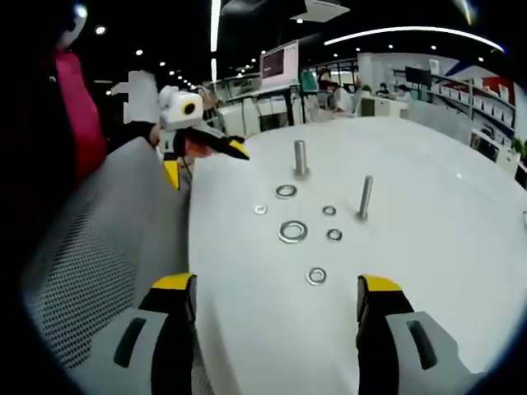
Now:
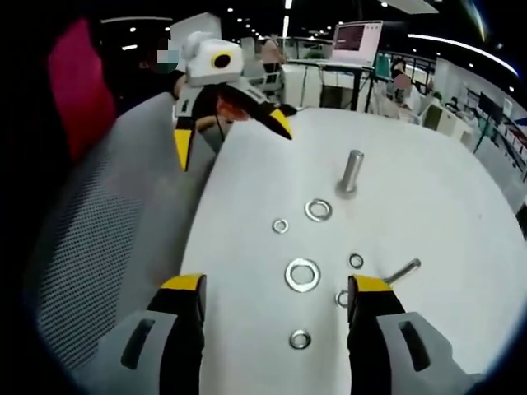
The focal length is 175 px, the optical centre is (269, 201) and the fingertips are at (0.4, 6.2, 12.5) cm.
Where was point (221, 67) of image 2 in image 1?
[188, 114]
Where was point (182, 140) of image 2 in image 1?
[172, 167]
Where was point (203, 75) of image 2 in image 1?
[177, 121]
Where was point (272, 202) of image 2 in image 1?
[247, 198]
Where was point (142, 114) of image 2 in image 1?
[128, 153]
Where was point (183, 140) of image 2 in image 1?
[173, 167]
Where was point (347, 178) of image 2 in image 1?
[299, 164]
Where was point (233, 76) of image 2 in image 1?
[197, 121]
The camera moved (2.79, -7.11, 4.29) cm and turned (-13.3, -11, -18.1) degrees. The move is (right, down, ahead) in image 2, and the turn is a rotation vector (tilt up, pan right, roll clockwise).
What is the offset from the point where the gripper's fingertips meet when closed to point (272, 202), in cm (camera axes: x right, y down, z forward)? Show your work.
Match in image 1: (247, 198)
Lens distortion: small
Corrected for the turn = (247, 198) rotated by (13.3, 11, 18.1) degrees = (289, 156)
Shift in y = 156 - 202 = -46 px
Pixels from centre = 156 - 201 = -45 px
Depth = (focal length · move down - pixels from centre · move ahead) / shift = (175 · (-7.11) - (-45) · 4.29) / (-46) = (-1244.25 - (-193.05)) / (-46) = -1051.2 / (-46) = 22.9 cm
Right of the camera = (x - centre x) · depth / focal length = (272 - 269) · 22.9 / 175 = 0.4 cm
Down from the camera = (y - centre y) · depth / focal length = (202 - 201) · 22.9 / 175 = 0.1 cm
From the fingertips = (right, down, depth) - fingertips = (0.4, 0.1, 22.9) - (0.4, 6.2, 12.5) = (0.0, -6.1, 10.4) cm
Between the fingers? no
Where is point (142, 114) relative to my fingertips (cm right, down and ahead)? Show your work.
Match in image 1: (128, 153)
Lens distortion: large, but it has little effect on this depth
Corrected for the turn = (128, 153) rotated by (13.3, 11, 18.1) degrees = (190, 77)
Shift in x = 190 - 142 = 48 px
Pixels from centre = 190 - 269 = -79 px
Depth = (focal length · move right - pixels from centre · move ahead) / shift = (175 · 2.79 - (-79) · 4.29) / 48 = (488.25 - (-338.91)) / 48 = 827.16 / 48 = 17.2 cm
Right of the camera ≈ -17.5 cm
Down from the camera ≈ -12.0 cm
From the fingertips = (right, down, depth) - fingertips = (-17.5, -12.0, 17.2) - (0.4, 6.2, 12.5) = (-17.9, -18.2, 4.7) cm
Between the fingers? no
